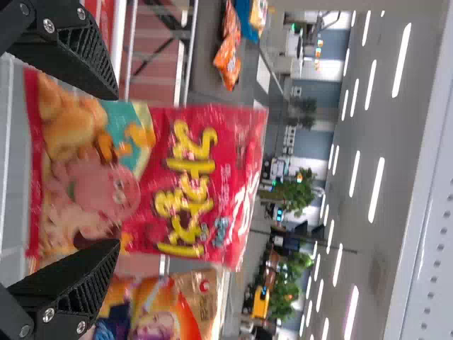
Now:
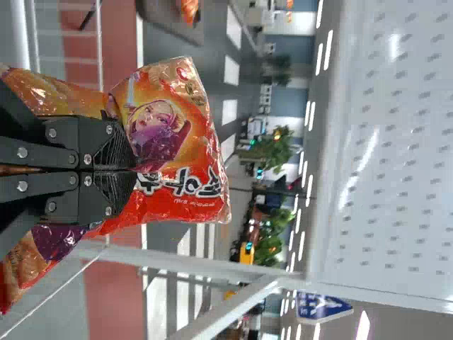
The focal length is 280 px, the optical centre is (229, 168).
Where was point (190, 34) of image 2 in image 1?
[229, 96]
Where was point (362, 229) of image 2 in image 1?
out of view
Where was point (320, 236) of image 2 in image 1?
out of view
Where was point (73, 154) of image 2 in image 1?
moved
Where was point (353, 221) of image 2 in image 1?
out of view
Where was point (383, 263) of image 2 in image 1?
out of view
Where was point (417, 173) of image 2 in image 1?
out of view
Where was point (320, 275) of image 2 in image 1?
out of view
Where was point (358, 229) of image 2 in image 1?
out of view
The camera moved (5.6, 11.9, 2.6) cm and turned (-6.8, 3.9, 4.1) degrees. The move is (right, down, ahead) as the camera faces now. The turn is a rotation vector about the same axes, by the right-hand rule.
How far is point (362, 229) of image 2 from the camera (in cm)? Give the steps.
In image 1: out of view, so can't triangulate
Depth ≈ 28.6 cm
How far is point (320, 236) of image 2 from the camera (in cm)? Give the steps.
In image 1: out of view, so can't triangulate
Depth ≈ 29.4 cm
